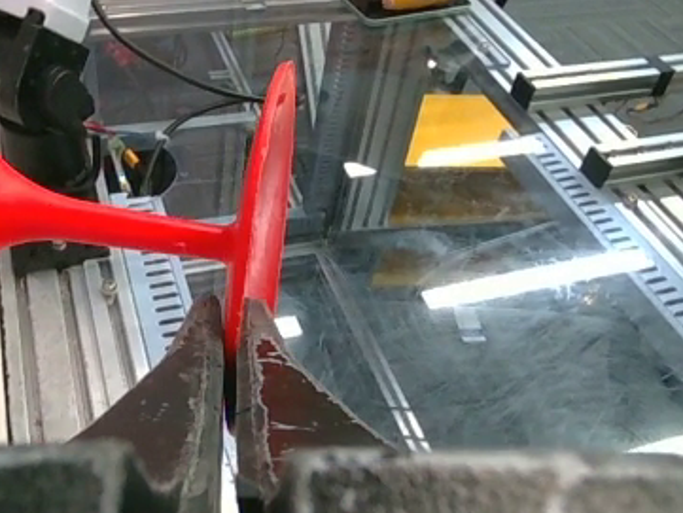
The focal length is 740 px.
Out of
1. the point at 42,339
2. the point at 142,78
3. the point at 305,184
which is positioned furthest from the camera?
the point at 142,78

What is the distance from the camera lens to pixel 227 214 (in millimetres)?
582

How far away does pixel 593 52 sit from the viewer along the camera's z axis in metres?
2.684

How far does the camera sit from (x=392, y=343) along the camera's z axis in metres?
0.520

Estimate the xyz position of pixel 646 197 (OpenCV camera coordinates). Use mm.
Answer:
(264, -52, 682)

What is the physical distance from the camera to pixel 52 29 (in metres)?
0.455

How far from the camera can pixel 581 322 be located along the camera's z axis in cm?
56.4

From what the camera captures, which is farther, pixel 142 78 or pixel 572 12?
pixel 572 12

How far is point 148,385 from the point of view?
0.096 metres

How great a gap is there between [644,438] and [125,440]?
486mm

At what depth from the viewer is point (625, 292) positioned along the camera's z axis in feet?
1.949

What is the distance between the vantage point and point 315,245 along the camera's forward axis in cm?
57.3

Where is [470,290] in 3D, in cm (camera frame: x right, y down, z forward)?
(9.4, 2.5, 56.8)

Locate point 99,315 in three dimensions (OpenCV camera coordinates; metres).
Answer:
(-0.166, 0.040, 0.490)

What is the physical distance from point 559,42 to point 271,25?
2135 millimetres

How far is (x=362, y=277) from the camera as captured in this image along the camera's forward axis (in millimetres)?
559

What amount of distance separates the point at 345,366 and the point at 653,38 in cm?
273.7

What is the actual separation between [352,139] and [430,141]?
0.239ft

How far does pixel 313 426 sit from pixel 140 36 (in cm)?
74.1

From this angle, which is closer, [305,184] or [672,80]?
[305,184]

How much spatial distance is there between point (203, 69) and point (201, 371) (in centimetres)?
66.5

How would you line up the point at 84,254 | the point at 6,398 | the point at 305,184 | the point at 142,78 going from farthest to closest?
the point at 142,78 > the point at 305,184 > the point at 84,254 > the point at 6,398
